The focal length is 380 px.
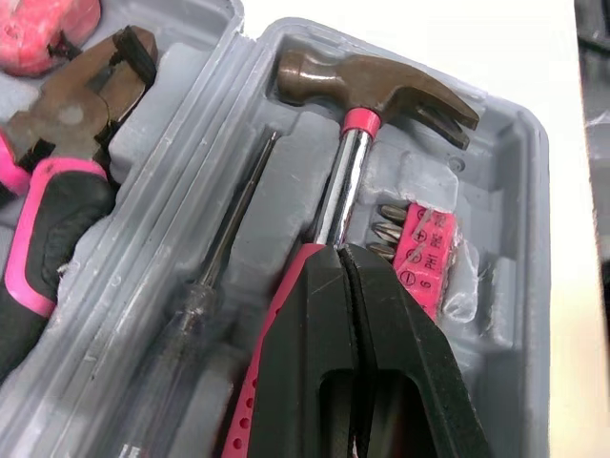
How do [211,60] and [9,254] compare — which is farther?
[211,60]

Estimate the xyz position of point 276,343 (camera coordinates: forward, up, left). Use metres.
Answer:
(0.063, -0.020, 0.005)

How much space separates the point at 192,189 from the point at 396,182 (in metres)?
0.068

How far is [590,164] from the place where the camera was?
0.607ft

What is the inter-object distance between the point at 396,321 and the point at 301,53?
118mm

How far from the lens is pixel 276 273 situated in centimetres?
11.1

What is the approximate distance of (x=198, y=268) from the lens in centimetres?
10.7

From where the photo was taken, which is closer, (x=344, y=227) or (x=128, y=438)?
(x=128, y=438)

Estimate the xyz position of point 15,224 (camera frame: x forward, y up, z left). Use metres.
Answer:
(0.107, 0.000, 0.084)

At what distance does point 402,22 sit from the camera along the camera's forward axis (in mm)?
199

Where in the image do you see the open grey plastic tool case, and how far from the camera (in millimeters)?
(518,181), 145 millimeters

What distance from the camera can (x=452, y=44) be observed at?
0.201m

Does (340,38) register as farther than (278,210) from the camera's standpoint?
Yes

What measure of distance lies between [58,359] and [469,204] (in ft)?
0.451

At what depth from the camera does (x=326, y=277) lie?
0.253 feet

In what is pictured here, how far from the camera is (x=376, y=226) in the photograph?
0.127 m

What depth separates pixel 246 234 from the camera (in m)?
0.114

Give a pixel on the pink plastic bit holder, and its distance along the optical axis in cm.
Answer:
(425, 256), 12.1 cm

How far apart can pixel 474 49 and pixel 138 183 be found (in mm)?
187
